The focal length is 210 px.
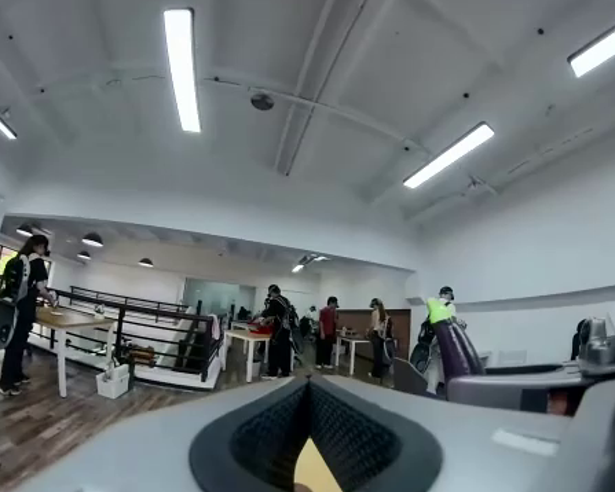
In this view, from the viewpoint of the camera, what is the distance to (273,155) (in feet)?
11.227

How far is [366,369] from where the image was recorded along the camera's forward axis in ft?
14.047

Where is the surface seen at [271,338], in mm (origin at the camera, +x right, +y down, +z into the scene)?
(-645, 1639, 3411)

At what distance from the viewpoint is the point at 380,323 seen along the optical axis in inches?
155.62

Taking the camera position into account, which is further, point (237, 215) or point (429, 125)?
point (237, 215)

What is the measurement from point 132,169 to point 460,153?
15.116 ft

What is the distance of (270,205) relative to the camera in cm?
337.6

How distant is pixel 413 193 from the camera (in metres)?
3.689

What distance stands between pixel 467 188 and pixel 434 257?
1.442 m

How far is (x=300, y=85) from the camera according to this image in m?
2.083

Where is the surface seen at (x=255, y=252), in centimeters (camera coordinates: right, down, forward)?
(-142.2, 15.4, 556.7)

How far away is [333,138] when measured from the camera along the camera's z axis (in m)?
2.923

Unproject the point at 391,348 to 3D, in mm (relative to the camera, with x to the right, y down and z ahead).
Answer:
(1788, 2136, 3853)

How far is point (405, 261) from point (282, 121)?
3.284 metres

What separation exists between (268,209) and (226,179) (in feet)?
2.867

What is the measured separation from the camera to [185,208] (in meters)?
2.931

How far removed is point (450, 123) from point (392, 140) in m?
0.823

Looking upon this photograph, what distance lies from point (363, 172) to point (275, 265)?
366.2cm

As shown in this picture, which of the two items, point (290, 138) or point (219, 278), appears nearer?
point (290, 138)

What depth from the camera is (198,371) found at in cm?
255.7

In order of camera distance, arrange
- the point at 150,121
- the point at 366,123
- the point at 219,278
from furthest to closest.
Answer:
1. the point at 219,278
2. the point at 150,121
3. the point at 366,123

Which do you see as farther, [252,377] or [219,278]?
[219,278]

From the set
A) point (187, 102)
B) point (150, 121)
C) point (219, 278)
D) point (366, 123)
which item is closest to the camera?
point (187, 102)
